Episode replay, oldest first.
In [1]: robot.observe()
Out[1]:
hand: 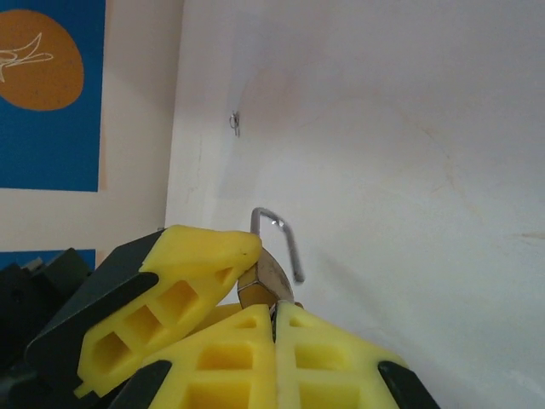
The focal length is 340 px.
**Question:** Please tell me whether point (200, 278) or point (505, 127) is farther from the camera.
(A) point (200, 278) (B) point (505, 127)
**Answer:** B

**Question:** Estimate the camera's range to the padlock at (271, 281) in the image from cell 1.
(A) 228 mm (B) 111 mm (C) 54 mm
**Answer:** B

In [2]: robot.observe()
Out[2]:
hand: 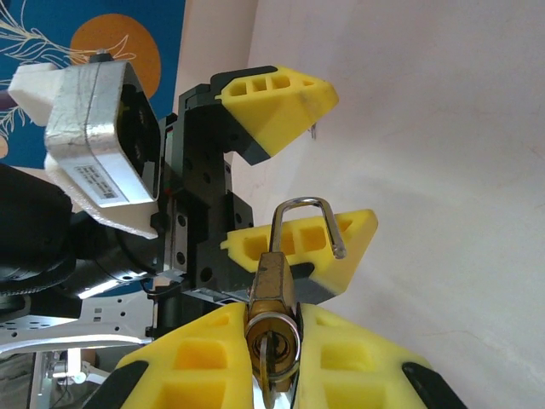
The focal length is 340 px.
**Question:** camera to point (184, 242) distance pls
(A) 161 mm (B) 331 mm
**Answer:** A

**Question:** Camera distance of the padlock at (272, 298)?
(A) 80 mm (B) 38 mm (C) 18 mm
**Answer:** A

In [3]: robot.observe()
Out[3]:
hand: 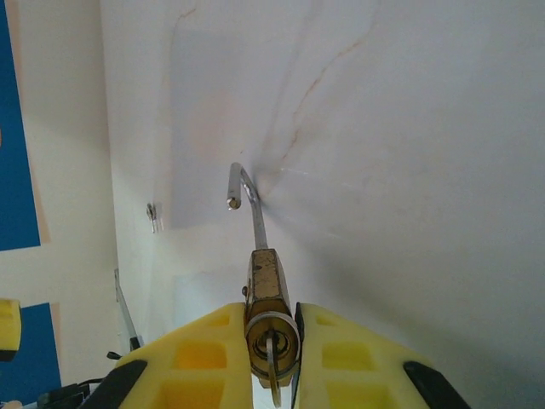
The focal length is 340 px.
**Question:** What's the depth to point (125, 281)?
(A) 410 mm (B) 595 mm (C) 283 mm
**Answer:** B

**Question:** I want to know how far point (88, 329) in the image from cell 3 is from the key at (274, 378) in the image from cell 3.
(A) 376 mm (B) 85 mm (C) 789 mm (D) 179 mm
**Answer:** C

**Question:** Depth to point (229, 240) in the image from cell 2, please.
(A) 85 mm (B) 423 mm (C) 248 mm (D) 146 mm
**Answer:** D

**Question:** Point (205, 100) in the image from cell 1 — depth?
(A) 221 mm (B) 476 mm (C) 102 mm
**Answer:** B

